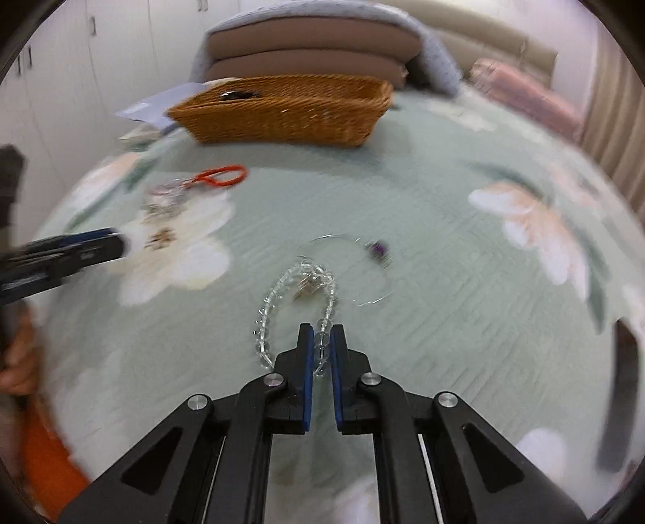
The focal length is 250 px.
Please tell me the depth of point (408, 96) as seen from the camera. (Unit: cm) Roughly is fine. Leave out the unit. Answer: 49
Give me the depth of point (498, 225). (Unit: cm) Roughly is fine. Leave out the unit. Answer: 18
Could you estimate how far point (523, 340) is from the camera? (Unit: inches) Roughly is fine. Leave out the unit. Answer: 5
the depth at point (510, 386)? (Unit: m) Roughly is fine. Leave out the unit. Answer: 0.10
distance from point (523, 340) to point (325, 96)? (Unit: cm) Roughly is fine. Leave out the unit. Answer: 40
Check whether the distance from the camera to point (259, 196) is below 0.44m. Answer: Yes
